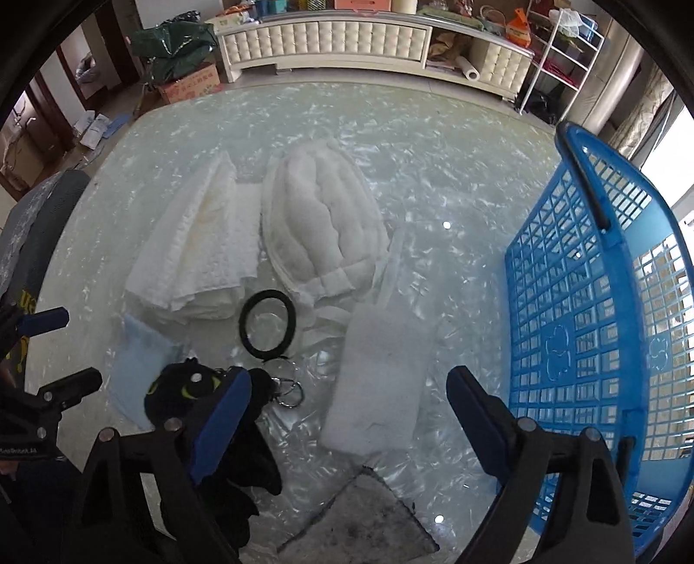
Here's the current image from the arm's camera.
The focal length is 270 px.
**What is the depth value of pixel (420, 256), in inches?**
Pixel (420, 256) sits 8 inches from the camera.

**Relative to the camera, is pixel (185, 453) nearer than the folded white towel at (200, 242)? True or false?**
True.

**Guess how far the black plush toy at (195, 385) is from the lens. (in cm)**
The range from the camera to the black plush toy at (195, 385) is 12 centimetres.

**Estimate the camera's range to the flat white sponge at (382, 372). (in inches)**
From the lens, the flat white sponge at (382, 372) is about 6 inches away.

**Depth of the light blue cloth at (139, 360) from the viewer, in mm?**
Looking through the camera, the light blue cloth at (139, 360) is about 162 millimetres away.

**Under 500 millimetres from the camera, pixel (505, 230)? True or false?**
True.

